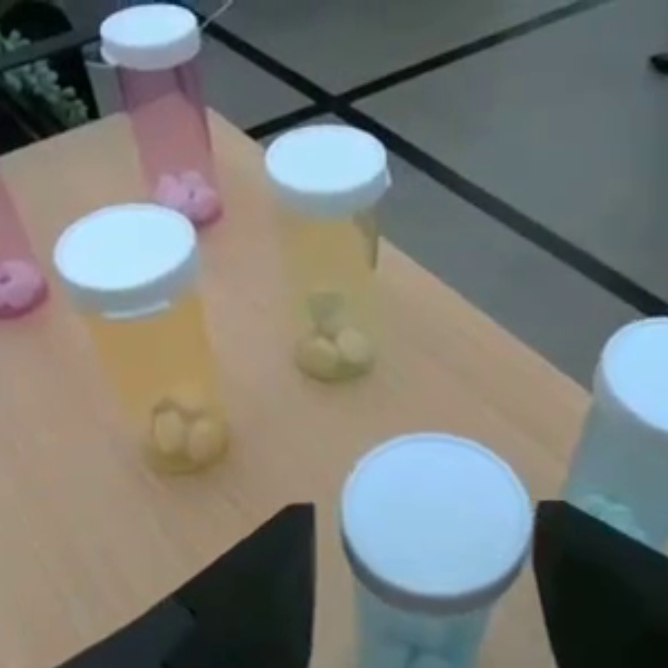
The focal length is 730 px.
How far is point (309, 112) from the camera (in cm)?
223.4
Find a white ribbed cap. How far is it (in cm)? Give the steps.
Pixel: (123, 253)
Endpoints: (54, 260), (197, 260)
Size in the image = 197 − 54 = 143 px
True size ≈ 2.7 cm
Distance = focal length × true size ÷ size in the image = 730 × 2.7 ÷ 143 = 13.8 cm
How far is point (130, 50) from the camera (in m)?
0.194
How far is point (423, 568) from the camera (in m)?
0.094
